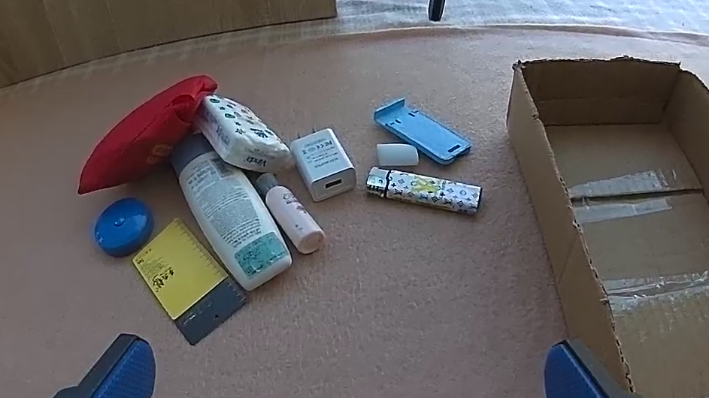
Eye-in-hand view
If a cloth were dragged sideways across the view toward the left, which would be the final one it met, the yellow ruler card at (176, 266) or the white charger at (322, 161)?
the yellow ruler card
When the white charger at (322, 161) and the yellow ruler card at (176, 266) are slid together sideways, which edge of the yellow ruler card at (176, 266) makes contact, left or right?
right
